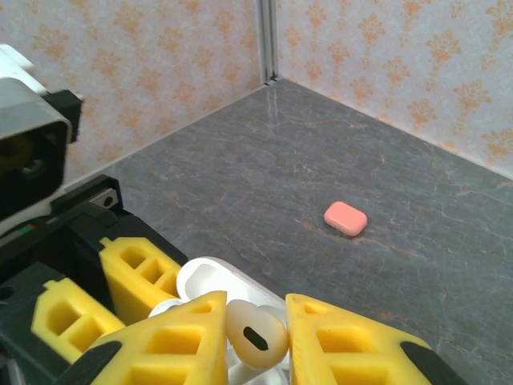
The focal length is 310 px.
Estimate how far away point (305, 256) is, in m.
0.448
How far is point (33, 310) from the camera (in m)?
0.110
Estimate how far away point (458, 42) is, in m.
0.500
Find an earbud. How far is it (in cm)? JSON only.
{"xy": [257, 334], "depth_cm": 8.4}
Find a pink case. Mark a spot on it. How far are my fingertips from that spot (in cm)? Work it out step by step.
Where the fingertips would meet: at (260, 307), depth: about 9.3 cm
Pink case: at (348, 220), depth: about 46.2 cm
Ahead = object depth - fingertip depth = 46.2 - 9.3 = 36.9 cm
Right of the fingertips: about 13.0 cm
Down from the fingertips: about 0.9 cm
Distance = sqrt(ahead^2 + right^2 + down^2) = sqrt(36.9^2 + 13.0^2 + 0.9^2) = 39.1 cm
